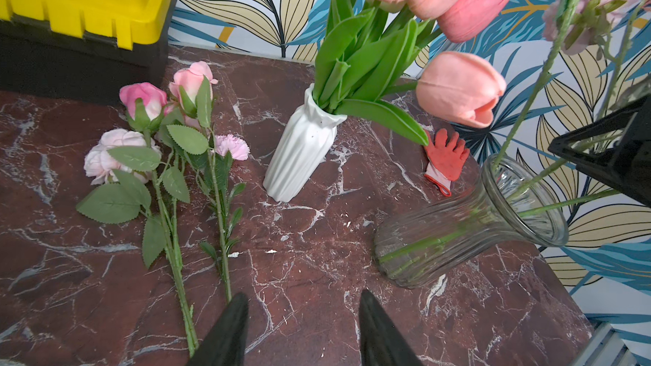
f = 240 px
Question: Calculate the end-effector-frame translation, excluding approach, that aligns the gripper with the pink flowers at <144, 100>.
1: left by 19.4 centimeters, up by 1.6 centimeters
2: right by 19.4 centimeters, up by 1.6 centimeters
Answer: 1: left by 19.4 centimeters, up by 1.6 centimeters

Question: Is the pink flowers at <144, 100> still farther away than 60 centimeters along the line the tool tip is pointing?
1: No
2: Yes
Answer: 1: No

